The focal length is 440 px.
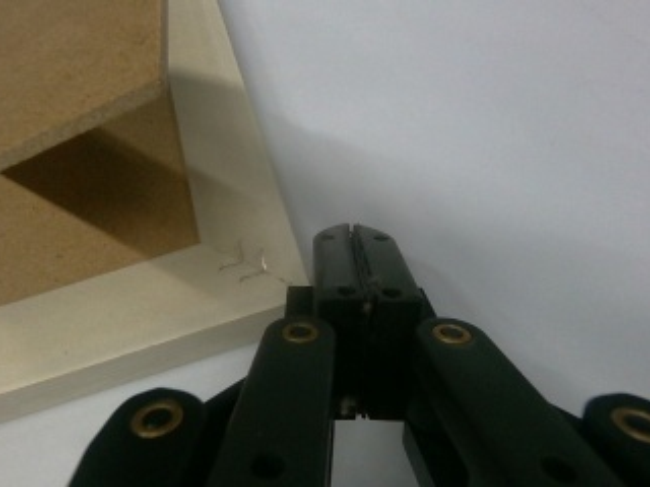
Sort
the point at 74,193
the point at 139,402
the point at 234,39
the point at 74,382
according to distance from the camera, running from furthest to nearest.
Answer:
the point at 234,39 > the point at 74,193 > the point at 74,382 > the point at 139,402

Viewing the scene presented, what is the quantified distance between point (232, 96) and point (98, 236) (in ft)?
0.224

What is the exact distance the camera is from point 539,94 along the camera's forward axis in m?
0.149

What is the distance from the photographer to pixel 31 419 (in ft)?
0.359

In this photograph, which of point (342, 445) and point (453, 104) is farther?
point (453, 104)

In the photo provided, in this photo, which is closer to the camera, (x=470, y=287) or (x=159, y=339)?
(x=159, y=339)

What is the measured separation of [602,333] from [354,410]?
0.224 feet

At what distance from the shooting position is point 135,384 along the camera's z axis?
0.094 meters

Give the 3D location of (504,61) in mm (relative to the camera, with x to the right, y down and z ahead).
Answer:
(63, -64, 158)

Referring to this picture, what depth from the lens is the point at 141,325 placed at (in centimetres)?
10.8

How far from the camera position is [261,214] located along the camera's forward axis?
5.30 inches

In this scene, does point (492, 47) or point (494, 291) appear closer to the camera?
point (494, 291)

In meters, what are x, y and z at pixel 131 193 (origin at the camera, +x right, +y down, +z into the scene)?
(-0.063, -0.016, 0.141)

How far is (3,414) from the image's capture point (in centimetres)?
11.1

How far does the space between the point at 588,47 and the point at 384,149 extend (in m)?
0.084

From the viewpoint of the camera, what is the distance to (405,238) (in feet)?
0.415

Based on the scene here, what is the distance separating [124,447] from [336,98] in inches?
5.15

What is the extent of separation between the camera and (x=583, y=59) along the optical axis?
156 millimetres

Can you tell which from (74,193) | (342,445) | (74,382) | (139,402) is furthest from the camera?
(74,193)

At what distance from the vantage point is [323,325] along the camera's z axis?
7.4 centimetres

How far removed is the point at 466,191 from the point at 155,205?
0.315 ft

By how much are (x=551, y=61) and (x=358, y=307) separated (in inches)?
5.16

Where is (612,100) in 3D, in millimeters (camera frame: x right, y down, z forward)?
(93, -46, 146)
